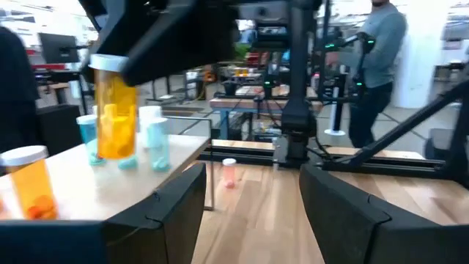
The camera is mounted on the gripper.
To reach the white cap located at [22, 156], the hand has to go left.
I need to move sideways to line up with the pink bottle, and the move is 0.027 m left.
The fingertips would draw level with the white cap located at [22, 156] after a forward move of 0.066 m.
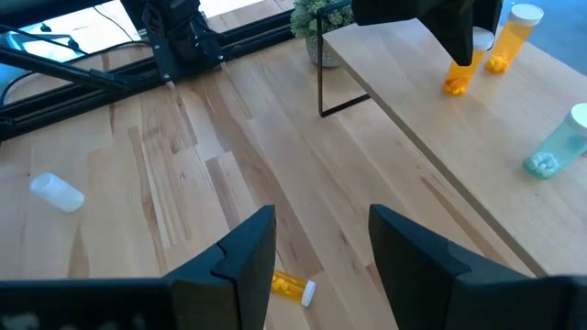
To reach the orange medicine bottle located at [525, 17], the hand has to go right.
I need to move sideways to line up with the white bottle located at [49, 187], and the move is 0.338 m left.
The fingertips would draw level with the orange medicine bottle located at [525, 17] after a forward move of 0.198 m.
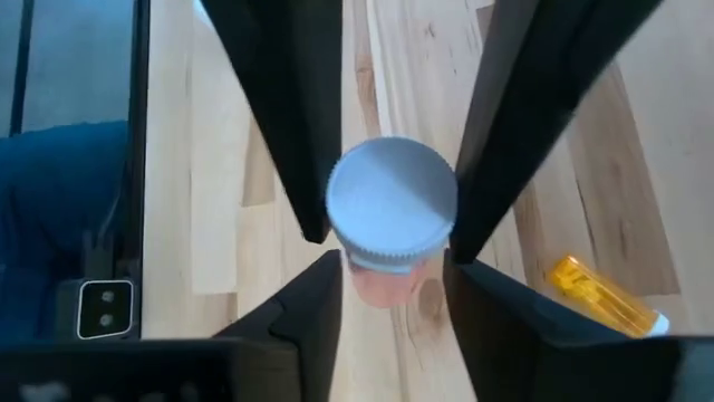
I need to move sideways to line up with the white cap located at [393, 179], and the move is 0.004 m left.
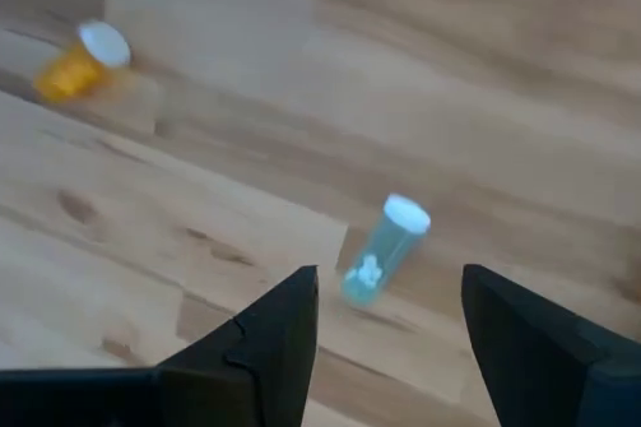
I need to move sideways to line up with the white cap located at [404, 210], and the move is 0.018 m right.
